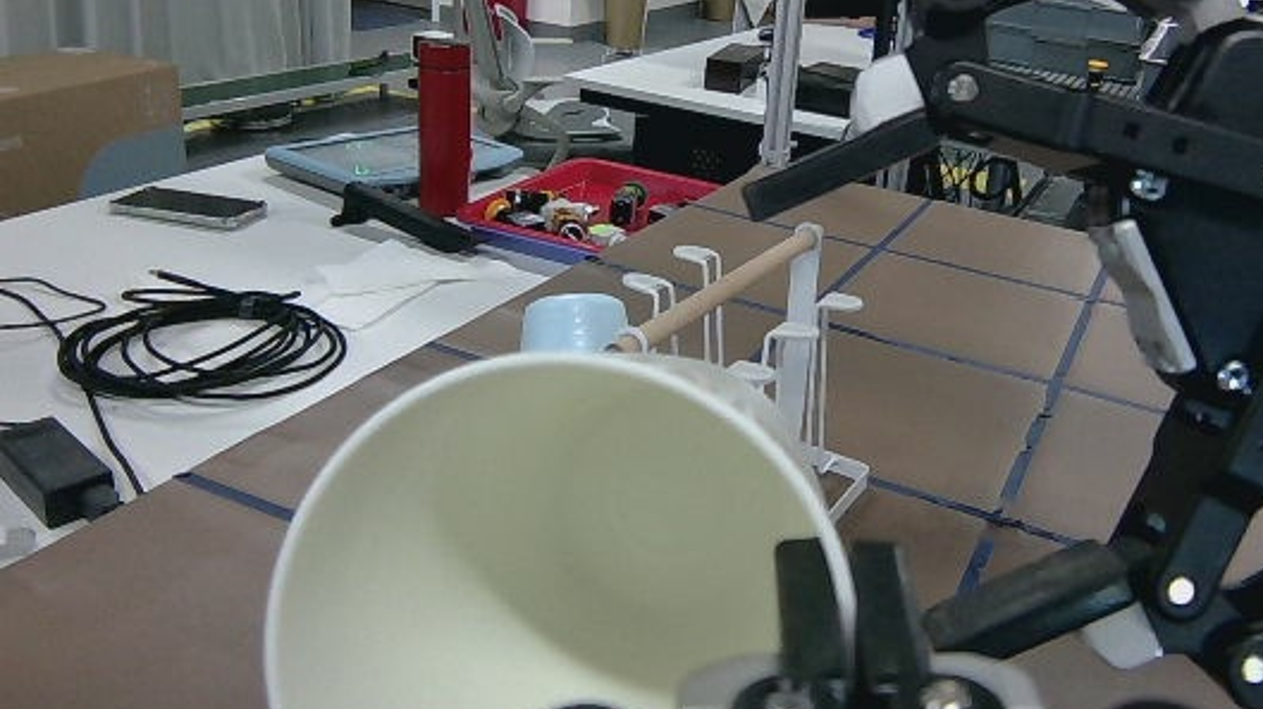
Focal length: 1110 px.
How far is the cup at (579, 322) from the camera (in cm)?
63.1
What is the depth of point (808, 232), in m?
0.74
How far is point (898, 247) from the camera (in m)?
1.26
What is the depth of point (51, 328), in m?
1.02
